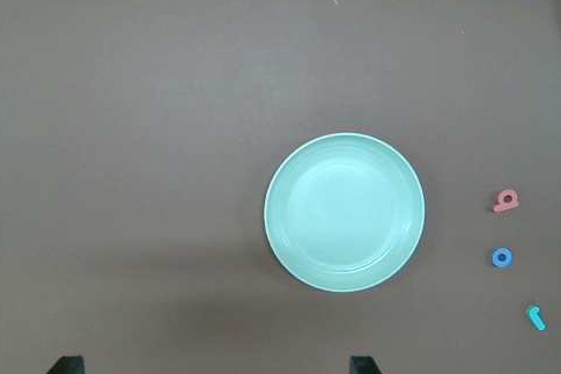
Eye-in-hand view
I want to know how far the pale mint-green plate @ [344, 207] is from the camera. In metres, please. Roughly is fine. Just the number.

0.57

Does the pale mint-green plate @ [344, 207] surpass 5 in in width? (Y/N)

Y

